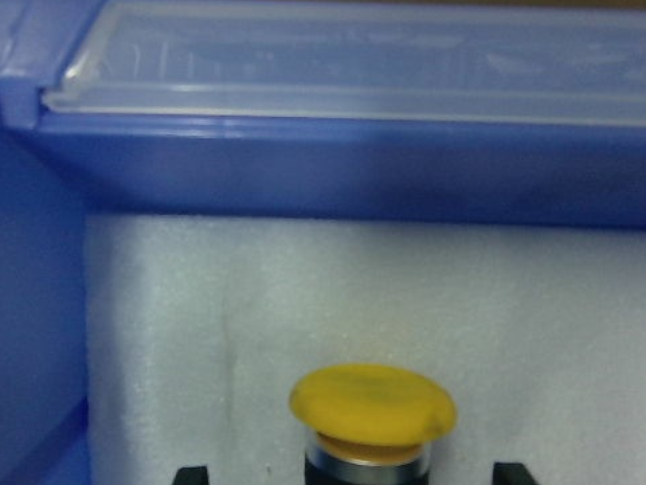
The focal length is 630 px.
### Tell which is farther away: the point at x=164, y=49 or the point at x=454, y=2.
the point at x=454, y=2

### Identify the one closer to the camera: the point at x=249, y=359 or the point at x=430, y=130.
the point at x=430, y=130

### Give me the range from the camera to the point at x=297, y=286. Measure in cm. Round it.
18 cm

### Depth estimate for the point at x=578, y=375, please. Measure in cm. Round it.
18 cm

